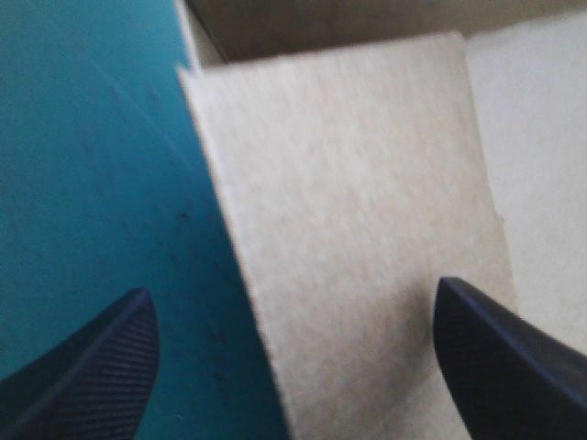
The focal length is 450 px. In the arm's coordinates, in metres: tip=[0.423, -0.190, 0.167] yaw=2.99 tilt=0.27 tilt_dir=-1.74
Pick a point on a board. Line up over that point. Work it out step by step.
Board: pixel (358, 230)
Where the gripper would land: (295, 316)
Error right in the image ≈ 0.016 m
Error up in the image ≈ 0.024 m
Image right, in the arm's axes = (cos(yaw), sin(yaw)) = (cos(2.99), sin(2.99)) = (-0.989, 0.151)
Image up, in the arm's axes = (-sin(yaw), cos(yaw)) = (-0.151, -0.989)
Move = error right * image right + error up * image up = 0.016 * (-0.989, 0.151) + 0.024 * (-0.151, -0.989) = (-0.019, -0.021) m
Goal = tip + move = (0.423, -0.190) + (-0.019, -0.021) = (0.404, -0.211) m
Length of the move = sqrt((-0.019)^2 + (-0.021)^2) = 0.028 m
Lined up already (within 0.02 m)? 0.028 >= 0.02, so no
